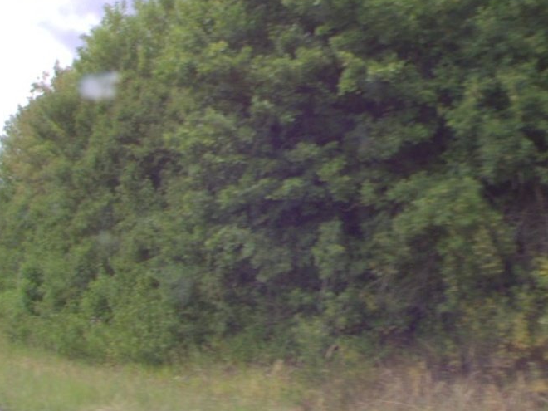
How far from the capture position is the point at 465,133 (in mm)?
9658

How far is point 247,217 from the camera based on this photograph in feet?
40.8

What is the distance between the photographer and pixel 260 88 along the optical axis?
36.1 feet

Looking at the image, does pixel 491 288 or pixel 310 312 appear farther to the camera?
pixel 310 312

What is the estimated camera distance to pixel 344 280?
34.2 ft

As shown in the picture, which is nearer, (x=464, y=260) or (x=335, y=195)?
(x=464, y=260)

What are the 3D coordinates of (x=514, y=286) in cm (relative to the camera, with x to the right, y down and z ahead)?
(285, 92, 956)

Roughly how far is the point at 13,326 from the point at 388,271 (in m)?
10.9

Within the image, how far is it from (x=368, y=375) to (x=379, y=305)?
102 cm

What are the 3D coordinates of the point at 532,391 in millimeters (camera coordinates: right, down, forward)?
(2637, 1823, 8146)

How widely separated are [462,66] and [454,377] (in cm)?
396

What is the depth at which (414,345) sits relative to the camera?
9.93 metres

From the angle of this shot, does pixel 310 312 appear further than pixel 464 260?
Yes

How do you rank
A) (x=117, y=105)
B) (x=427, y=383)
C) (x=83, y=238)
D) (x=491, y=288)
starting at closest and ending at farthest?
(x=427, y=383), (x=491, y=288), (x=117, y=105), (x=83, y=238)

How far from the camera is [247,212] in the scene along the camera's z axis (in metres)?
12.4

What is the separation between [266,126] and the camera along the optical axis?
11803 millimetres

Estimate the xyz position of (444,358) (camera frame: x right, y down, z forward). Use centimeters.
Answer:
(198, 170, 931)

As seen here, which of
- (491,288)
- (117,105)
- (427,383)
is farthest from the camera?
(117,105)

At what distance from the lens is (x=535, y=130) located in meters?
9.50

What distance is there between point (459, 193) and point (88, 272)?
9.42m

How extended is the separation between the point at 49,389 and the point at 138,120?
291 inches

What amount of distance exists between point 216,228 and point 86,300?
4135 mm

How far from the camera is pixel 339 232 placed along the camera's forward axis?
33.5 feet
